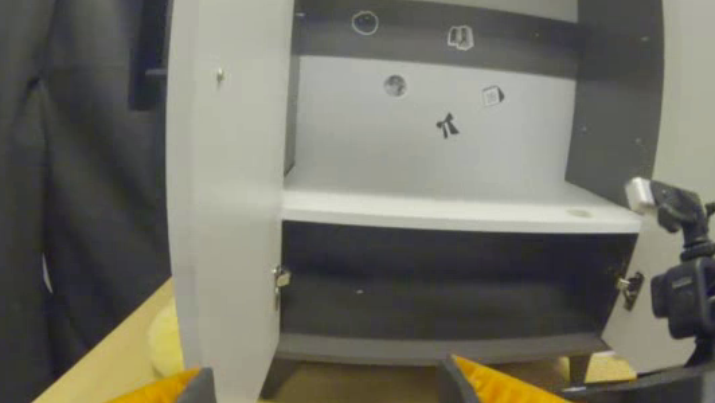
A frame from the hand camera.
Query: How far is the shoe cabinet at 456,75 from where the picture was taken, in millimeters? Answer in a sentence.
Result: The depth of the shoe cabinet at 456,75 is 719 millimeters.
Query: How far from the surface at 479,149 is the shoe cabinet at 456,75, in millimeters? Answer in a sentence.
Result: Measured in 3D, the distance from the shoe cabinet at 456,75 to the surface at 479,149 is 159 millimeters.
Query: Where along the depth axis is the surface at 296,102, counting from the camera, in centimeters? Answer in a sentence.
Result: The depth of the surface at 296,102 is 73.4 centimeters.
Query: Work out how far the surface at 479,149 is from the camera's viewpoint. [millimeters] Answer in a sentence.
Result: Along the camera's viewing axis, the surface at 479,149 is 766 millimeters out.
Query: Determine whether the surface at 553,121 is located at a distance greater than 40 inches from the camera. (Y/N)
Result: N
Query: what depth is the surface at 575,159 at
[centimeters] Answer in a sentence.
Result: The range from the camera to the surface at 575,159 is 72.9 centimeters.
